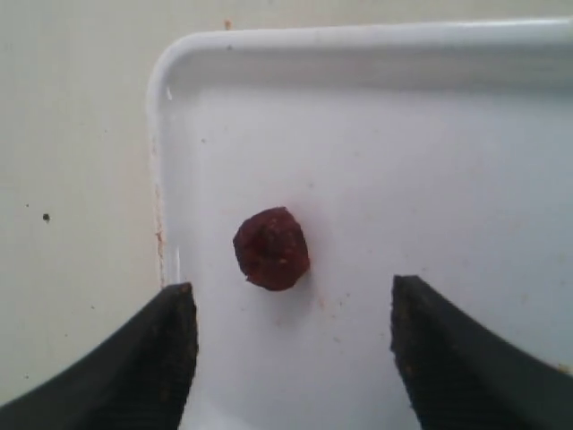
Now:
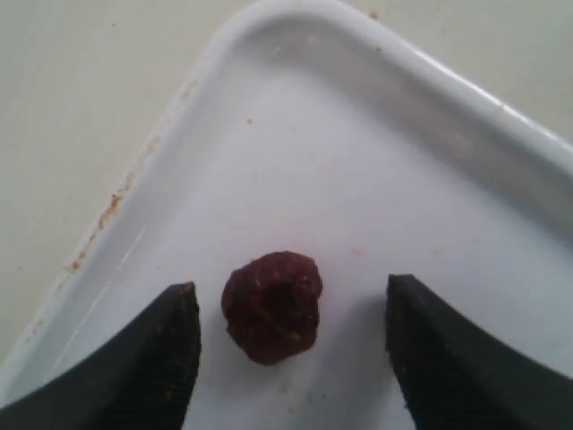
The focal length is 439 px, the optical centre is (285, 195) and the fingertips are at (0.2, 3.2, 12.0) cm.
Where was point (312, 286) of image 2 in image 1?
[284, 223]
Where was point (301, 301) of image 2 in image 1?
[273, 238]
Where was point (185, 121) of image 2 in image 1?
[164, 165]
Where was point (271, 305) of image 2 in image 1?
[260, 250]
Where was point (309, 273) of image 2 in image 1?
[277, 217]
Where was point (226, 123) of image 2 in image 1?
[190, 151]
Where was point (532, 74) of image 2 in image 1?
out of view
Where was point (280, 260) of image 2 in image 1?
[254, 219]
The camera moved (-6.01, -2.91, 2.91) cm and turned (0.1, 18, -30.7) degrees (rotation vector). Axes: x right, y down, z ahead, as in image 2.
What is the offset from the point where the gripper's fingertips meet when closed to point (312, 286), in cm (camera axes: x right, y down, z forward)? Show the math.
Same point in image 1: (284, 223)
Lens distortion: small
Without the rotation = (284, 223) rotated by (-0.1, -18, 30.7) degrees = (133, 183)
Disparity in x = 133 - 312 = -179 px
Pixels from centre = 133 - 285 = -152 px
Depth = (focal length · move right - pixels from centre · move ahead) / disparity = (439 · (-6.01) - (-152) · 2.91) / (-179) = (-2638.39 - (-442.32)) / (-179) = -2196.07 / (-179) = 12.3 cm
Right of the camera = (x - centre x) · depth / focal length = (312 - 285) · 12.3 / 439 = 0.8 cm
Down from the camera = (y - centre y) · depth / focal length = (286 - 195) · 12.3 / 439 = 2.5 cm
From the fingertips = (right, down, depth) - fingertips = (0.8, 2.5, 12.3) - (0.2, 3.2, 12.0) = (0.6, -0.7, 0.3) cm
Would the fingertips close on that exact spot? maybe
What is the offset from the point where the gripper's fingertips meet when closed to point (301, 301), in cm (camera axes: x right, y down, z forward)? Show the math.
Same point in image 1: (273, 238)
Lens distortion: small
Without the rotation = (273, 238) rotated by (-0.1, -18, 30.7) degrees = (113, 191)
Disparity in x = 113 - 301 = -188 px
Pixels from centre = 113 - 285 = -172 px
Depth = (focal length · move right - pixels from centre · move ahead) / disparity = (439 · (-6.01) - (-172) · 2.91) / (-188) = (-2638.39 - (-500.52)) / (-188) = -2137.87 / (-188) = 11.4 cm
Right of the camera = (x - centre x) · depth / focal length = (301 - 285) · 11.4 / 439 = 0.4 cm
Down from the camera = (y - centre y) · depth / focal length = (301 - 195) · 11.4 / 439 = 2.8 cm
From the fingertips = (right, down, depth) - fingertips = (0.4, 2.8, 11.4) - (0.2, 3.2, 12.0) = (0.2, -0.4, -0.6) cm
Would the fingertips close on that exact spot? yes
